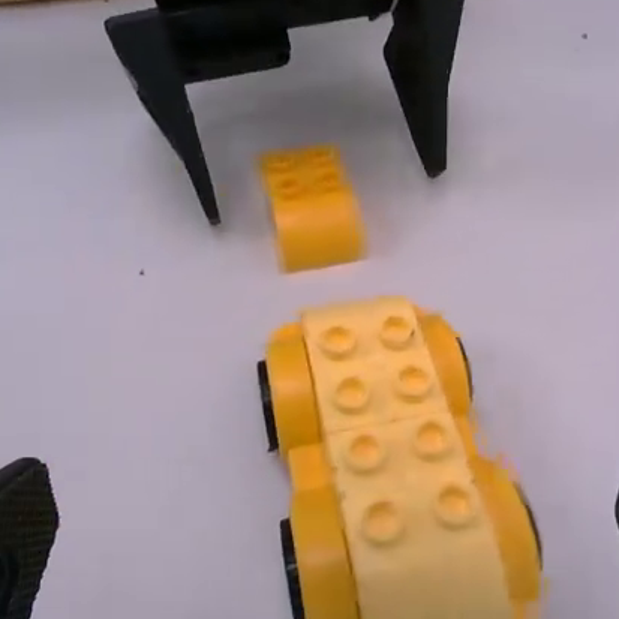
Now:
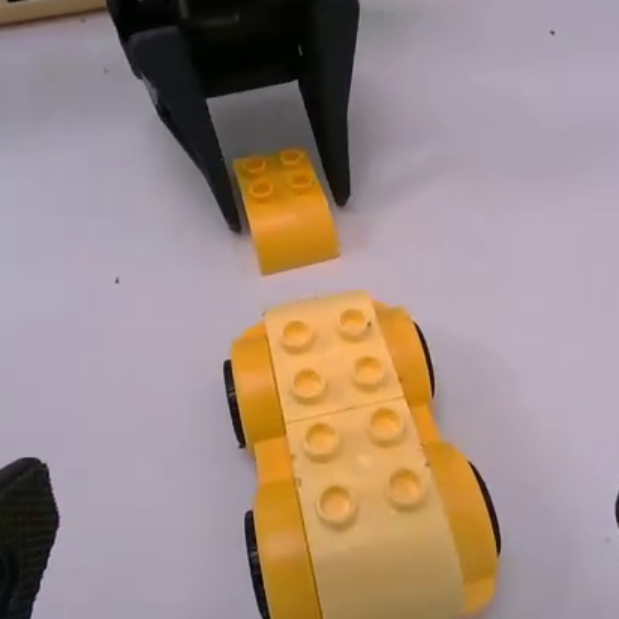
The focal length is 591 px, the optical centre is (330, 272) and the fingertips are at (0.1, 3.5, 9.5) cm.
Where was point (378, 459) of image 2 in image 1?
[425, 474]
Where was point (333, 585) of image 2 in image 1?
[378, 605]
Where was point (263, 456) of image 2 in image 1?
[297, 463]
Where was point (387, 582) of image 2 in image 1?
[433, 602]
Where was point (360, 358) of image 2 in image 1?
[404, 368]
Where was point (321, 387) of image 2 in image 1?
[365, 397]
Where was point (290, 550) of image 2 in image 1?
[330, 566]
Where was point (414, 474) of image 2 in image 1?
[462, 491]
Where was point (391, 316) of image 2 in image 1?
[432, 324]
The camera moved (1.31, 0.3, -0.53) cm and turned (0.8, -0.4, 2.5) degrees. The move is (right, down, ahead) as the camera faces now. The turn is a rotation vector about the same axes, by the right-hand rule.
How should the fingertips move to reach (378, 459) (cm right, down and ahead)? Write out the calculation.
Same point in image 1: (425, 474)
Lens distortion: small
With the camera's turn undone = (425, 474) rotated by (-0.8, 0.4, -2.5) degrees = (439, 479)
Disparity in x = 439 − 378 = 61 px
Pixels from centre = 439 − 330 = 109 px
Depth = (focal length × move right − pixels from centre × move ahead) ÷ disparity = (591 × 1.31 − 109 × (-0.53)) ÷ 61 = (774.21 − (-57.77)) ÷ 61 = 831.98 ÷ 61 = 13.6 cm
Right of the camera = (x − centre x) × depth ÷ focal length = (378 − 330) × 13.6 ÷ 591 = 1.1 cm
Down from the camera = (y − centre y) × depth ÷ focal length = (459 − 272) × 13.6 ÷ 591 = 4.3 cm
From the fingertips = (right, down, depth) − fingertips = (1.1, 4.3, 13.6) − (0.1, 3.5, 9.5) = (1.0, 0.8, 4.1) cm
Would the fingertips close on that exact spot? no
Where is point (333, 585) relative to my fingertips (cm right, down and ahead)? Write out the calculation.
Same point in image 1: (378, 605)
Lens distortion: small
With the camera's turn undone = (378, 605) rotated by (-0.8, 0.4, -2.5) degrees = (397, 614)
Disparity in x = 397 − 333 = 64 px
Pixels from centre = 397 − 330 = 67 px
Depth = (focal length × move right − pixels from centre × move ahead) ÷ disparity = (591 × 1.31 − 67 × (-0.53)) ÷ 64 = (774.21 − (-35.51)) ÷ 64 = 809.72 ÷ 64 = 12.7 cm
Right of the camera = (x − centre x) × depth ÷ focal length = (333 − 330) × 12.7 ÷ 591 = 0.1 cm
Down from the camera = (y − centre y) × depth ÷ focal length = (585 − 272) × 12.7 ÷ 591 = 6.7 cm
From the fingertips = (right, down, depth) − fingertips = (0.1, 6.7, 12.7) − (0.1, 3.5, 9.5) = (0.0, 3.2, 3.2) cm
Would the fingertips close on that exact spot? no
